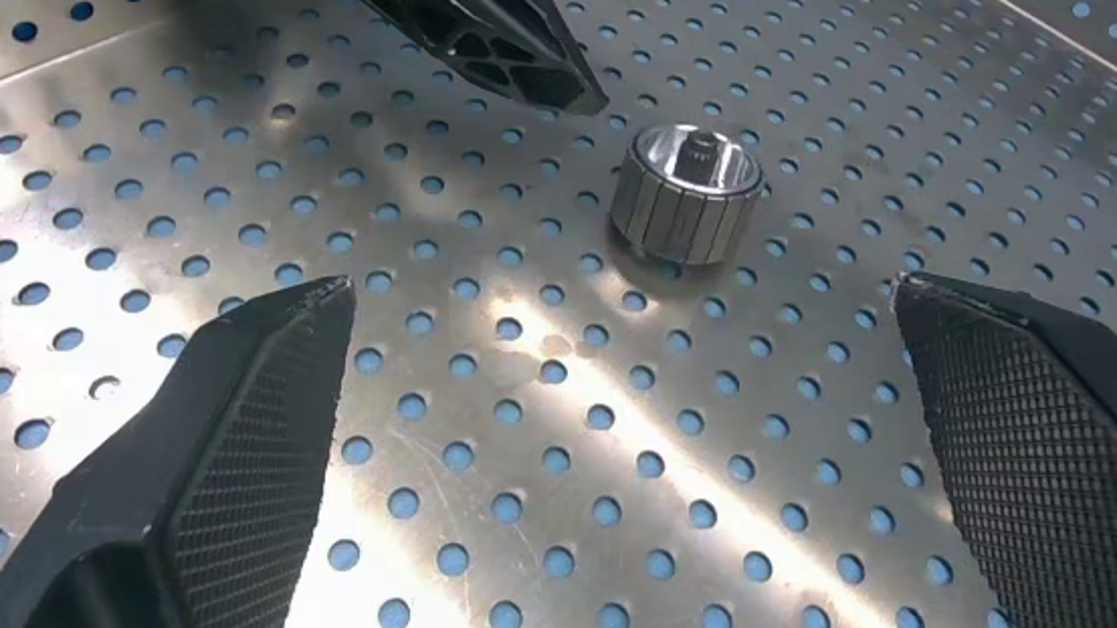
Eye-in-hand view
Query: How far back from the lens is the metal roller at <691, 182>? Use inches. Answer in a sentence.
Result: The metal roller at <691, 182> is at a depth of 8.5 in.
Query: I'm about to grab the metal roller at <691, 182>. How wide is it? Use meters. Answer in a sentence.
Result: To grasp the metal roller at <691, 182>, the gripper must open about 0.036 m.
